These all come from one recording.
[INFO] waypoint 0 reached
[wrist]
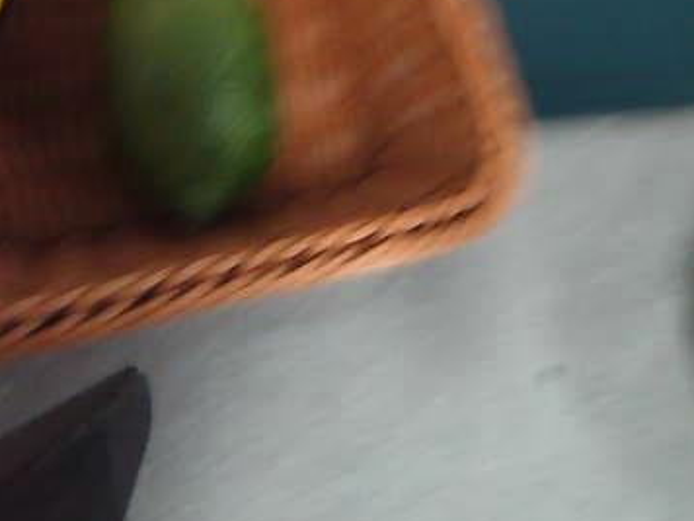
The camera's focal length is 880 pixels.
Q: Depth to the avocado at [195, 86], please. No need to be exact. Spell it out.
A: two hundred fifty-five millimetres
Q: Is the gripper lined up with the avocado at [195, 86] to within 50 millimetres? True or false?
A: false
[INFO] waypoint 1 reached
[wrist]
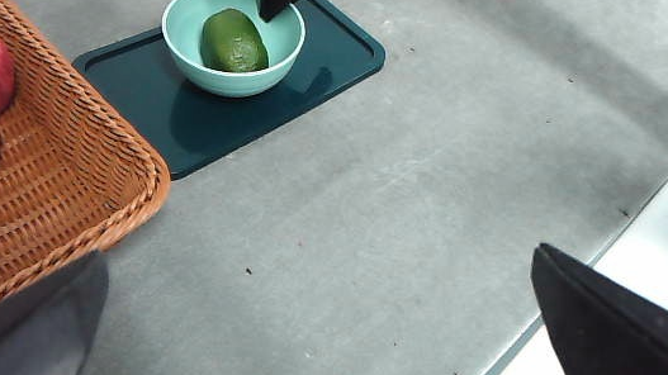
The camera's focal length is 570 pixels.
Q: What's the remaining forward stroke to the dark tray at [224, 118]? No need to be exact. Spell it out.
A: three hundred sixty-nine millimetres
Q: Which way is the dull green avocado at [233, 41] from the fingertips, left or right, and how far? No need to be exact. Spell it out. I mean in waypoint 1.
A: left seventy-nine millimetres
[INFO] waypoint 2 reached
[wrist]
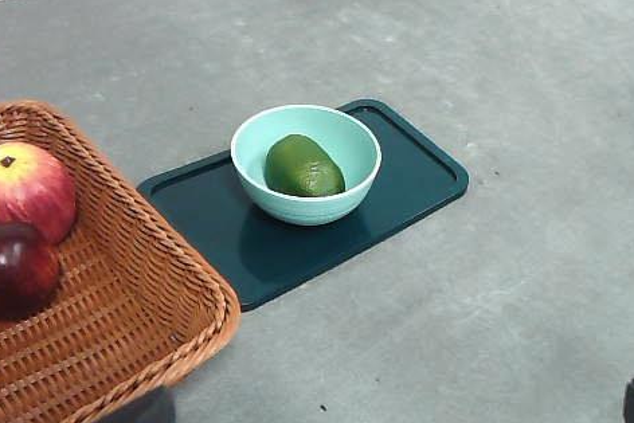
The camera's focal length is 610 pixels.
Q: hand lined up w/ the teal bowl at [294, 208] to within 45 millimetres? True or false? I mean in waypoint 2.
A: false
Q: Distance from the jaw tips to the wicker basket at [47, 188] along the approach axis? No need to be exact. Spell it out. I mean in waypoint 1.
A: two hundred seventy-eight millimetres
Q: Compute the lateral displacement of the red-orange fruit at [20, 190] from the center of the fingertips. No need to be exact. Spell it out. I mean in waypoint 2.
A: left two hundred fifty-nine millimetres
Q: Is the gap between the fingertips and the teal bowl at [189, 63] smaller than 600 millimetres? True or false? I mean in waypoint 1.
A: true
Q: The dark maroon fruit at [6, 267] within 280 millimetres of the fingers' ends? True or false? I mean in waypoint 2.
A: false
